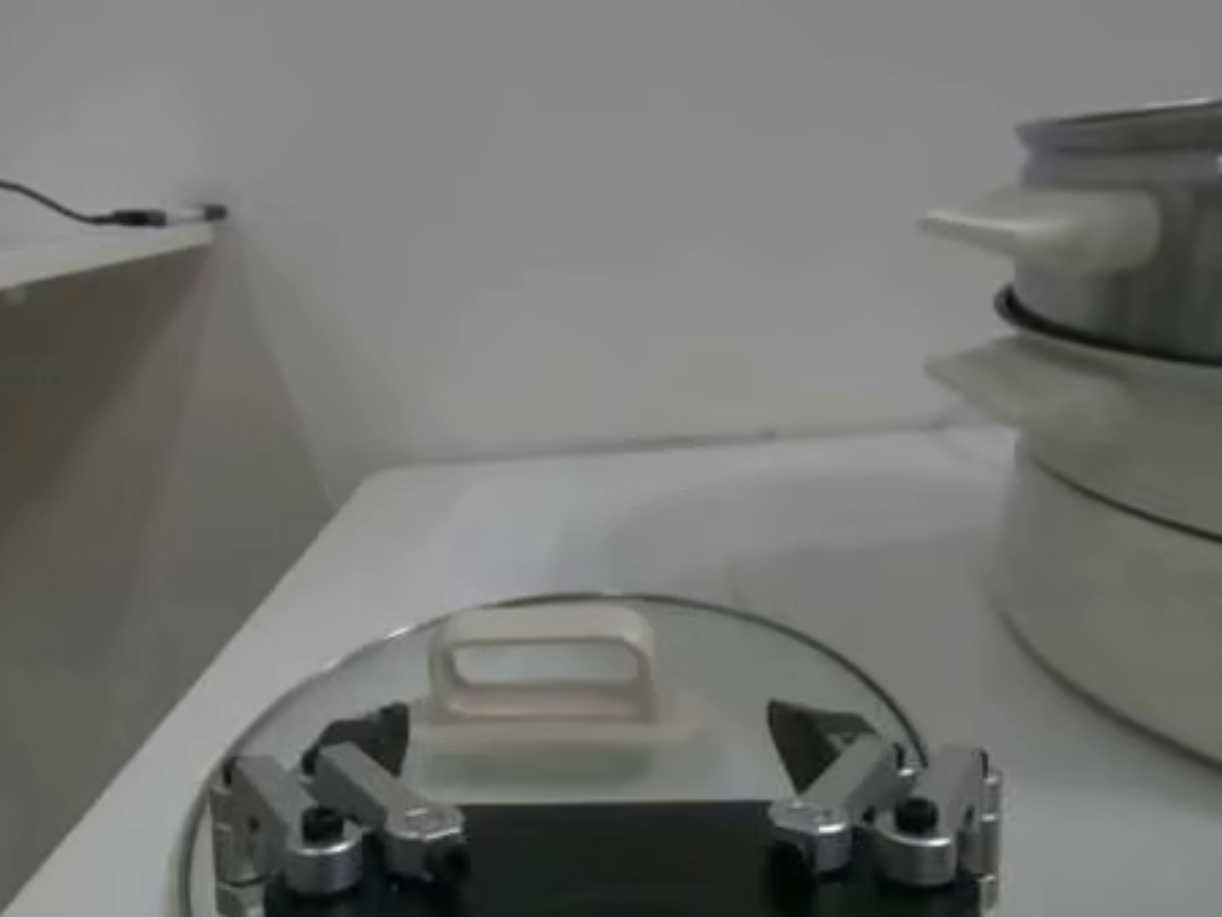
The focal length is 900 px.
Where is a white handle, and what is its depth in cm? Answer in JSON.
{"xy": [1070, 229], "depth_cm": 28.5}
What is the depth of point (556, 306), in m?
0.69
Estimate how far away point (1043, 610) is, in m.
0.37
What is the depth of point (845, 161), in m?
0.63
